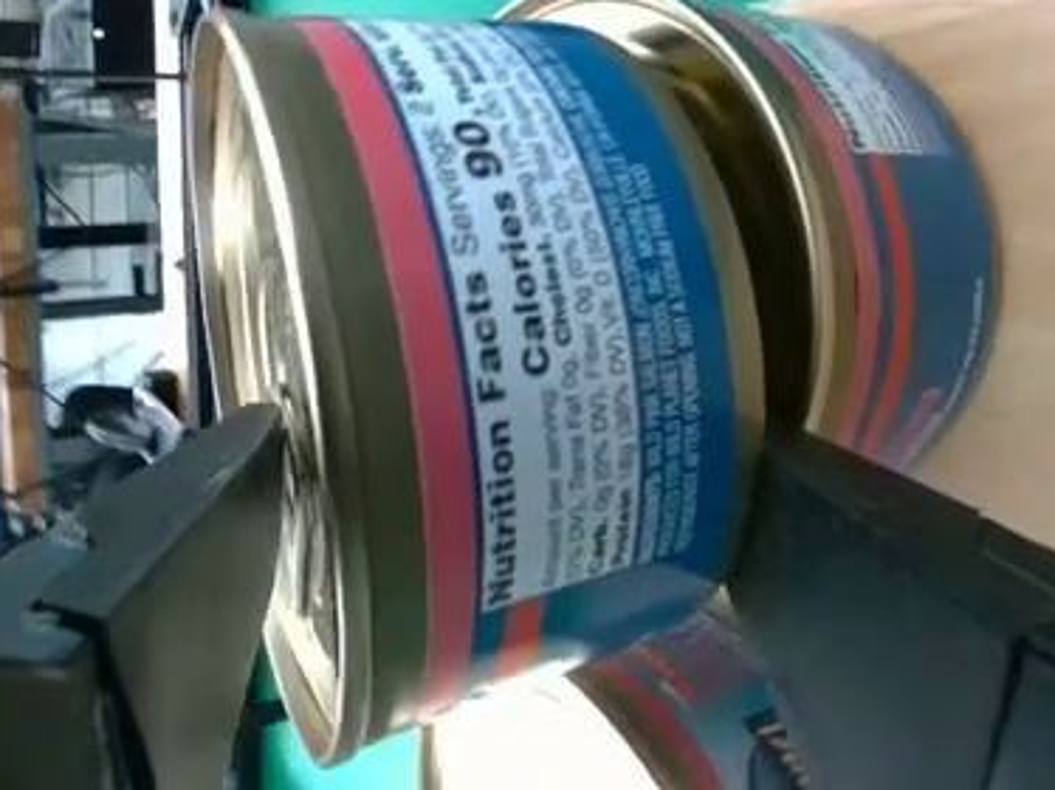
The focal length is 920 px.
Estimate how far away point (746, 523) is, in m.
0.093
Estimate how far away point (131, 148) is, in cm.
194.2
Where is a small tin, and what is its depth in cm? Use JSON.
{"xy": [478, 277], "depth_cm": 8.1}
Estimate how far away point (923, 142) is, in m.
0.115
